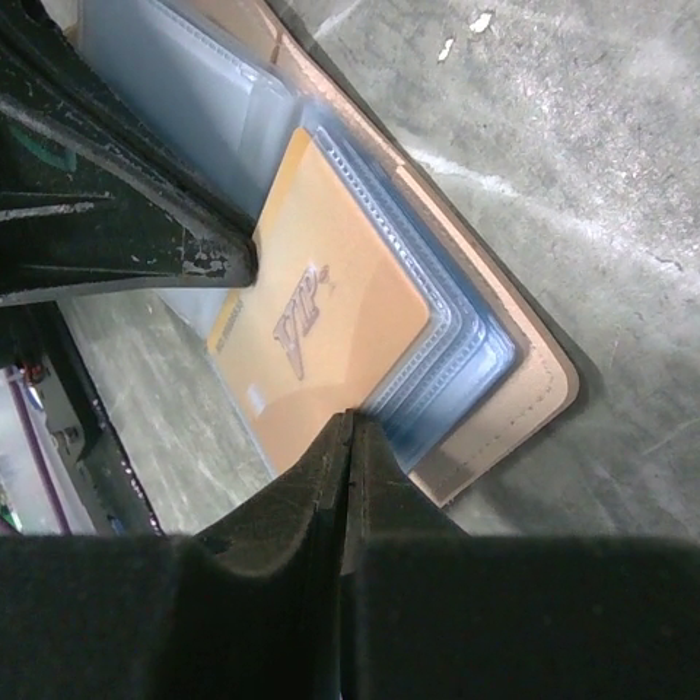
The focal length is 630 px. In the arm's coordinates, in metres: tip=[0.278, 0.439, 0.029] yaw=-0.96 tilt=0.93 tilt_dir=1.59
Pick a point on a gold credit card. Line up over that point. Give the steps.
Gold credit card: at (314, 334)
Going straight down, the gripper lands at: (397, 407)
Offset right in the image ~ -0.015 m
Offset up in the image ~ 0.018 m
Image right, in the arm's axes = (cos(yaw), sin(yaw)) = (cos(-0.96), sin(-0.96)) = (0.574, -0.819)
Image up, in the arm's axes = (-sin(yaw), cos(yaw)) = (0.819, 0.574)
Move = offset right * image right + offset up * image up = -0.015 * (0.574, -0.819) + 0.018 * (0.819, 0.574) = (0.006, 0.023) m
Goal = tip + move = (0.278, 0.439) + (0.006, 0.023) = (0.284, 0.462) m
Length of the move = sqrt(0.006**2 + 0.023**2) = 0.024 m
Already lined up (within 0.02 m)? 0.024 >= 0.02, so no
